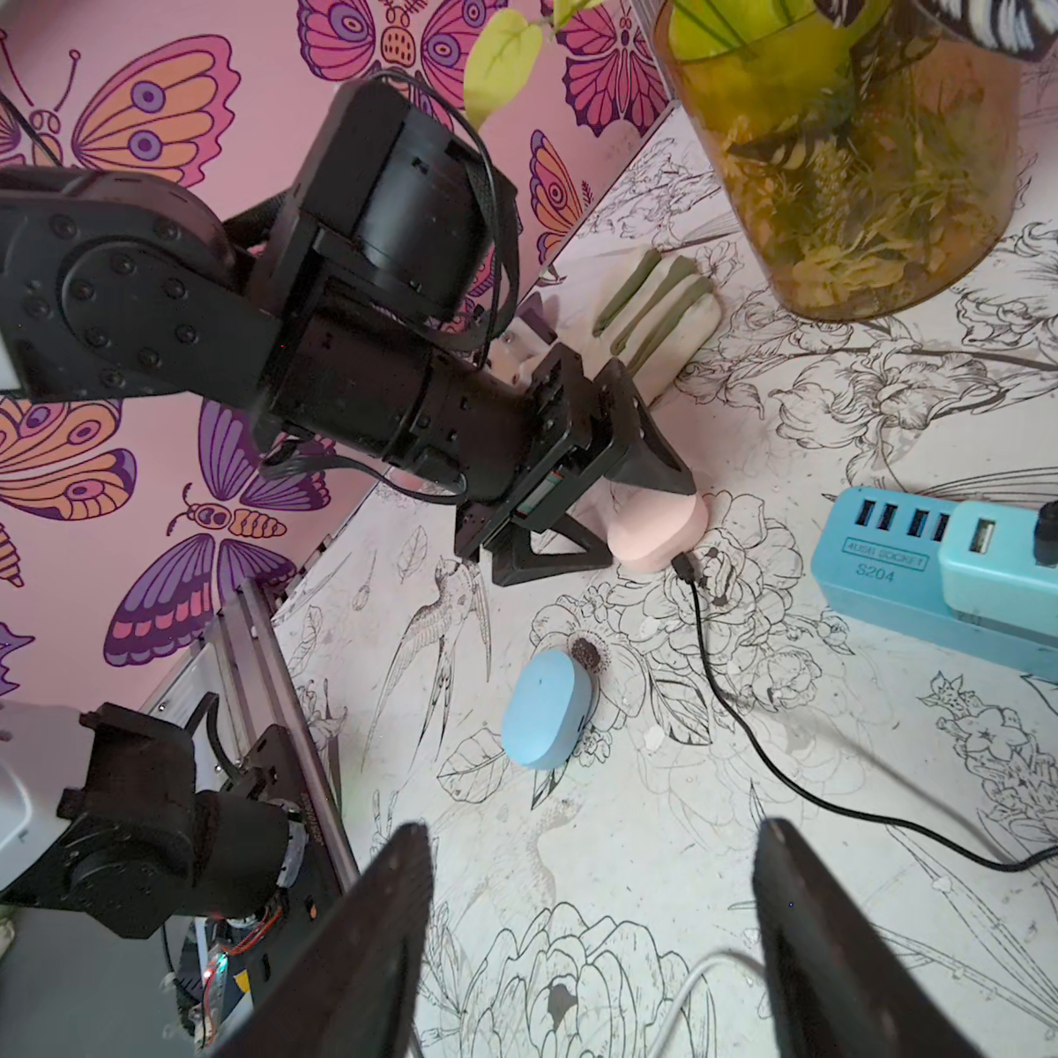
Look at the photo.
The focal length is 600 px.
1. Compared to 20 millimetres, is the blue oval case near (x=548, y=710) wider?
Yes.
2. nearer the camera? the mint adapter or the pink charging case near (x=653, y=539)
mint adapter
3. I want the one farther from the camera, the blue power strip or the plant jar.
plant jar
